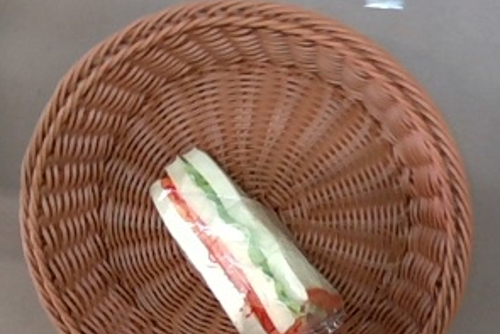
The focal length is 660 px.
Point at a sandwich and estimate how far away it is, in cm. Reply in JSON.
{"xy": [282, 304], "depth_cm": 36.8}
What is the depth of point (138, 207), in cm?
46.6
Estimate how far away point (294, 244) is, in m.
0.425
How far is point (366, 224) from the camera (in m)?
0.464
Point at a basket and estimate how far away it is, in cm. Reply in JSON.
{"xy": [316, 121], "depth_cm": 44.7}
